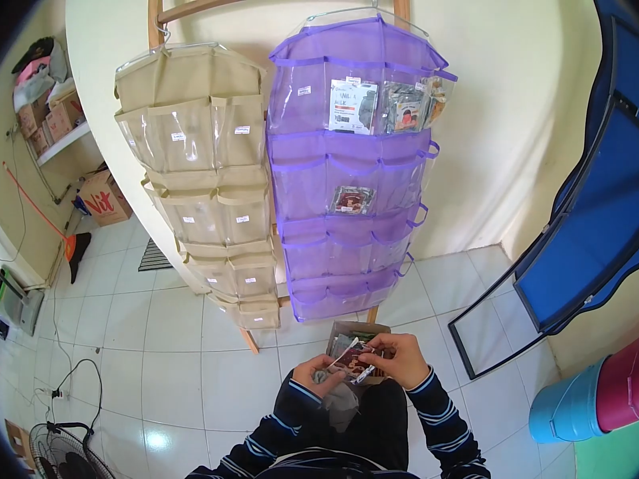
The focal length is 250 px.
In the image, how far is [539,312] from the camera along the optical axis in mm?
884

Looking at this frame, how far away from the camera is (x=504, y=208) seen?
0.840 metres

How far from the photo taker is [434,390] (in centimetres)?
26.9

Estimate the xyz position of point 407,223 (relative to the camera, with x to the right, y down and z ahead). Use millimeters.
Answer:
(206, -39, 549)

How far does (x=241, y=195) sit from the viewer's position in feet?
1.311

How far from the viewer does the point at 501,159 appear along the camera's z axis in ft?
2.073

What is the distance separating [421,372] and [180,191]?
1.560 ft

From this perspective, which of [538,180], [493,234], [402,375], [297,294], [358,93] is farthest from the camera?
[493,234]

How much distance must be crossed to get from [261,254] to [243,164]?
205 mm

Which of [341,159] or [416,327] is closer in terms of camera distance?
[341,159]

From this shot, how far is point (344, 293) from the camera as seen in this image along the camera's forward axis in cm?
62.5

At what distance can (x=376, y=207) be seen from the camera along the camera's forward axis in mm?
469

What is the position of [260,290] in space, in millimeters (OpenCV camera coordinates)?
(-139, 119, 556)

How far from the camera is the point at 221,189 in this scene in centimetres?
38.4

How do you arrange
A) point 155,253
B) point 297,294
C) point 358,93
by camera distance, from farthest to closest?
point 155,253, point 297,294, point 358,93

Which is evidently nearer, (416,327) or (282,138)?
(282,138)

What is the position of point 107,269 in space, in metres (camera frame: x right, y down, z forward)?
(-1.225, 0.156, 1.013)

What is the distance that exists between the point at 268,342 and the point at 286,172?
632mm

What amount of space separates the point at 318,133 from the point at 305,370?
0.381 meters

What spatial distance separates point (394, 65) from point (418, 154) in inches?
7.41

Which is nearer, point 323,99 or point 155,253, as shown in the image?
point 323,99

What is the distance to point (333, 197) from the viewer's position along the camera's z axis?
46.2 centimetres

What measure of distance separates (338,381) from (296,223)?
12.20 inches
